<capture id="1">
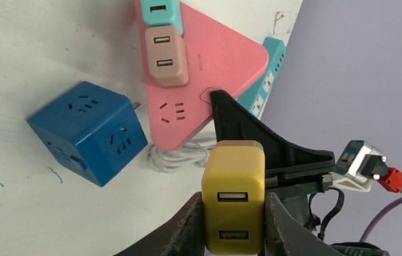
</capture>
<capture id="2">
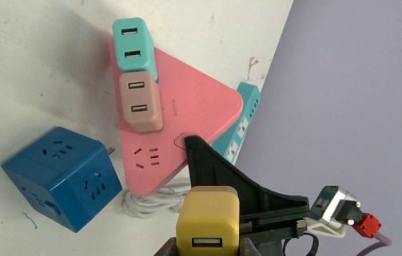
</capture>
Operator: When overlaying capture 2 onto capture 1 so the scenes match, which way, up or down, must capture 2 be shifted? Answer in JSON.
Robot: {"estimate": "up"}
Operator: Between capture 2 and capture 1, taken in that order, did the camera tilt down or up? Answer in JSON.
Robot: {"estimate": "down"}
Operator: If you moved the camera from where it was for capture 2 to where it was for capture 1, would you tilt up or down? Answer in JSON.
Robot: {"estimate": "down"}
